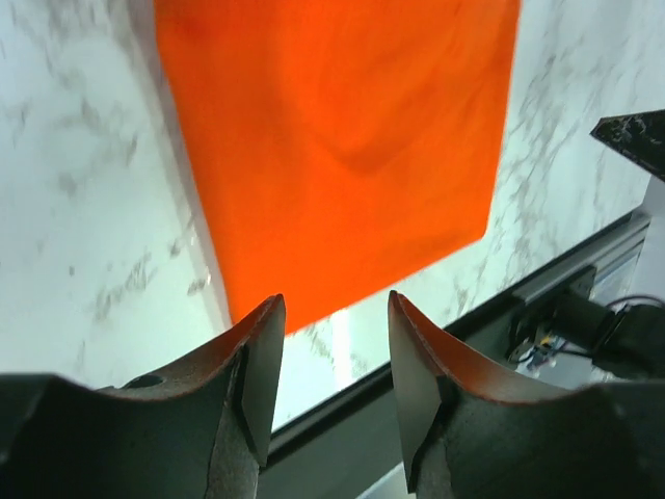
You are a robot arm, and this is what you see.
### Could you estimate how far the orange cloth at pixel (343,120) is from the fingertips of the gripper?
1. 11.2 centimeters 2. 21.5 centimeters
1

